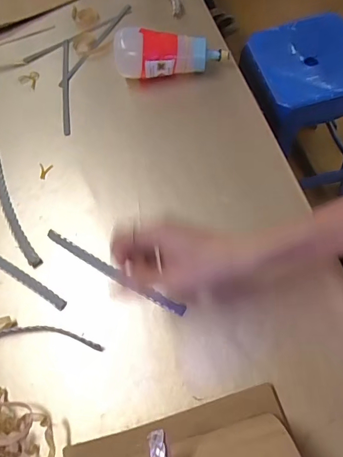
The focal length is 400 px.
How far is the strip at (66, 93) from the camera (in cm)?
59.6
